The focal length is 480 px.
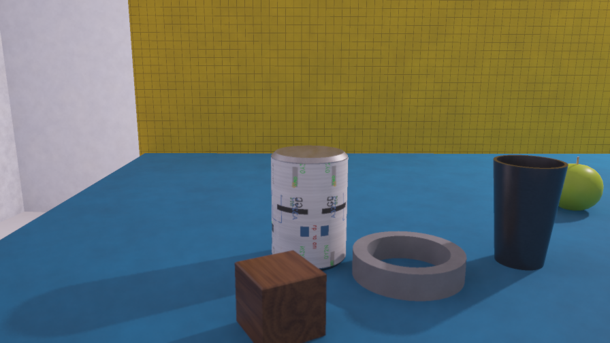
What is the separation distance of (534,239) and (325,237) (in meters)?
0.196

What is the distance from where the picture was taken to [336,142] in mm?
1030

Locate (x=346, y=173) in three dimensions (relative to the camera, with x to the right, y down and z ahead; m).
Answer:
(0.040, 0.002, 0.452)

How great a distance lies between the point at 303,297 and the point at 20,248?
0.350 metres

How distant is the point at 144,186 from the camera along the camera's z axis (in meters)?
0.758

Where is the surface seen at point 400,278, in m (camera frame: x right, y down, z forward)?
(0.079, 0.089, 0.396)

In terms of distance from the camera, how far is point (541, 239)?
44.8 cm

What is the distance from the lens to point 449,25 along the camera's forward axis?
0.979 meters

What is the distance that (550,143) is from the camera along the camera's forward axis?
3.405 ft

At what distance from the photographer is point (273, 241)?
0.467 meters

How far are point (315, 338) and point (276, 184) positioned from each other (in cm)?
15.3

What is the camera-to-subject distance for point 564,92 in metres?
1.013

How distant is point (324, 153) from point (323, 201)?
4.7 centimetres

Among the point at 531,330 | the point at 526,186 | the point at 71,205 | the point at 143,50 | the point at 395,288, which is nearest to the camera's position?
the point at 531,330

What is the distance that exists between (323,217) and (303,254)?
4.0cm

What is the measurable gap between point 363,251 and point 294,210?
74 millimetres

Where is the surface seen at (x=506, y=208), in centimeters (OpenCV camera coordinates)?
(19.0, 3.5, 45.1)

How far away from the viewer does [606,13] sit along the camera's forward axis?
3.209 ft

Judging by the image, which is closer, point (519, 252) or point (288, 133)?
point (519, 252)

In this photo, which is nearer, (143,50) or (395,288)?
(395,288)

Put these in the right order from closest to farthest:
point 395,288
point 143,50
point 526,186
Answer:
point 395,288 < point 526,186 < point 143,50

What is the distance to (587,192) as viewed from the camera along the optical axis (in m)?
0.610

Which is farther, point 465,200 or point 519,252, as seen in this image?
point 465,200
